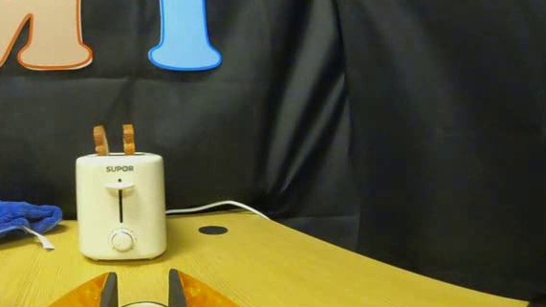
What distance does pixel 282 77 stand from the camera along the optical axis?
2.521 feet

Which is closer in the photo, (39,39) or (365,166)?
(39,39)

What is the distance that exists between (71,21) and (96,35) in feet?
0.228

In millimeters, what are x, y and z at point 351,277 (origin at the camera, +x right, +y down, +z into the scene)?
(121, 182, 380)

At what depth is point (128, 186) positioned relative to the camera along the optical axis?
385 mm

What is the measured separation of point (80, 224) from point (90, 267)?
3.10 inches

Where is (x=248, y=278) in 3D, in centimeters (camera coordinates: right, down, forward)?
(-2.0, 18.8, 38.3)

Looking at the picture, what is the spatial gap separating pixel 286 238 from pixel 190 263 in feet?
0.667

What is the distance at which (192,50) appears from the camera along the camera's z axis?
2.175 feet

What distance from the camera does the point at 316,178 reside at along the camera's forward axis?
0.823m

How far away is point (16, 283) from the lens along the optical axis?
0.829ft

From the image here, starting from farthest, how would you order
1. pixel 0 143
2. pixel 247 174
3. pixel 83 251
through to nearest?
pixel 247 174 > pixel 0 143 > pixel 83 251

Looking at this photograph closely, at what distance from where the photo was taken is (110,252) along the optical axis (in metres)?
0.384

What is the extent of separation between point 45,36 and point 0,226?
45.7 centimetres

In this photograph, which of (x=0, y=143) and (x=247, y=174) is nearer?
(x=0, y=143)

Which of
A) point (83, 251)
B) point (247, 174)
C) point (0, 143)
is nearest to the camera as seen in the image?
point (83, 251)

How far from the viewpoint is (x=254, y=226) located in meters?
0.650

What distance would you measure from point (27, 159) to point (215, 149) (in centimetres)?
43.1

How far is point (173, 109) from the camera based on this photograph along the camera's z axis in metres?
0.655

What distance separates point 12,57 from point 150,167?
424mm

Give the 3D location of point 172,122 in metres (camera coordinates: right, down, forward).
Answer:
(-0.223, -0.078, 0.656)

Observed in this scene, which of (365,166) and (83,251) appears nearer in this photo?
(83,251)

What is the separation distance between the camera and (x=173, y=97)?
0.654 meters
